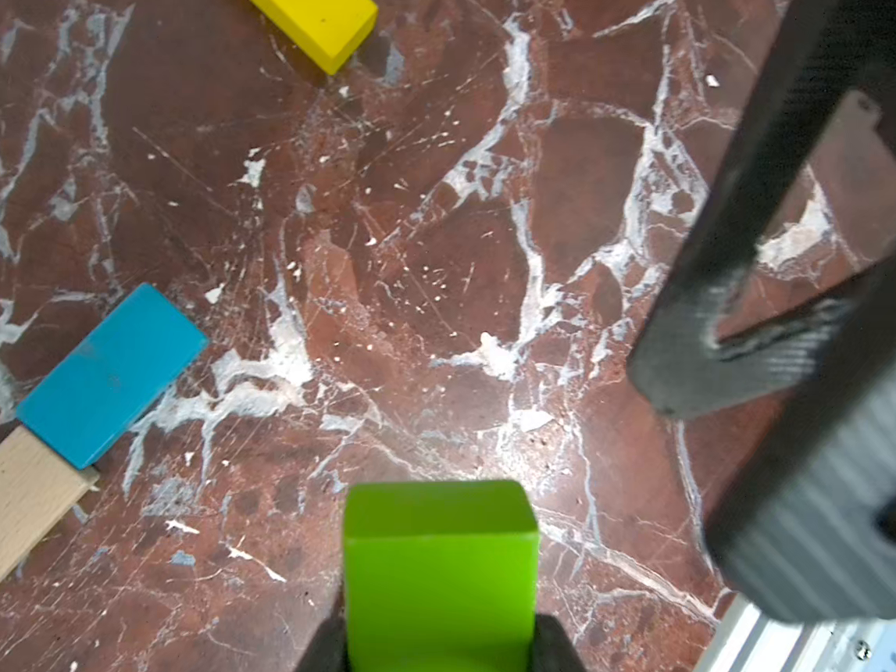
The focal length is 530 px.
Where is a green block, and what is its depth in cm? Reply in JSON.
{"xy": [441, 542], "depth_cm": 7.6}
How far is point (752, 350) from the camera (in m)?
0.10
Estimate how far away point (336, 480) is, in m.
0.22
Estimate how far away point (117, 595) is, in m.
0.20
